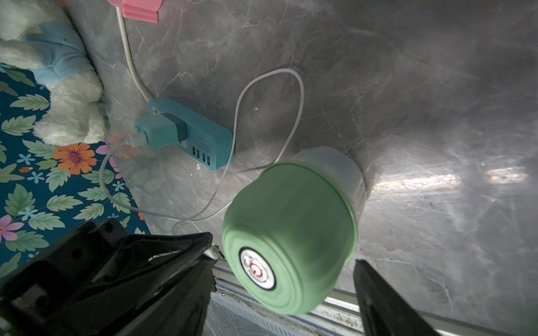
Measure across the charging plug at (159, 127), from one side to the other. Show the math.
Physical span ≈ 4.5 cm
Opposite edges: (157, 114), (164, 146)
Span in pixels = √((164 - 157)² + (146 - 114)²) = 33 px
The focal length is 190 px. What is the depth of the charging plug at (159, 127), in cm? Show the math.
Distance = focal length · physical span / span in pixels = 190 · 4.5 / 33 = 25.9 cm
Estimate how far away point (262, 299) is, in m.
0.119
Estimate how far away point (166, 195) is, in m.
0.467
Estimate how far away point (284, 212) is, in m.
0.103
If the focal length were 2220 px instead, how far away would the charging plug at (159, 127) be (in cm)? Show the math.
Distance = focal length · physical span / span in pixels = 2220 · 4.5 / 33 = 302.7 cm
